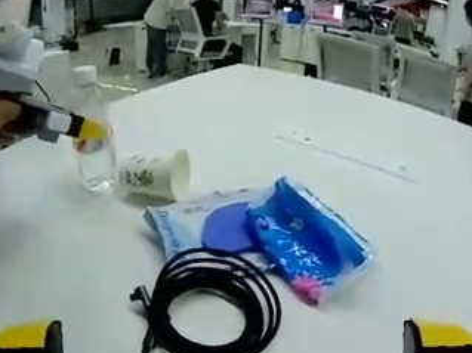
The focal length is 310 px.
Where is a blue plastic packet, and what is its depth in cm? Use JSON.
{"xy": [315, 248], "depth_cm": 31.8}
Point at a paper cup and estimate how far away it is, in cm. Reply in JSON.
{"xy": [160, 177], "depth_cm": 38.4}
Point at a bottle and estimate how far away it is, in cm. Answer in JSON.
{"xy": [95, 152], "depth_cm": 39.8}
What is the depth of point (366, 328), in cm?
26.1
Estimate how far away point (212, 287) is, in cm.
29.5
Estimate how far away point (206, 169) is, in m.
0.50
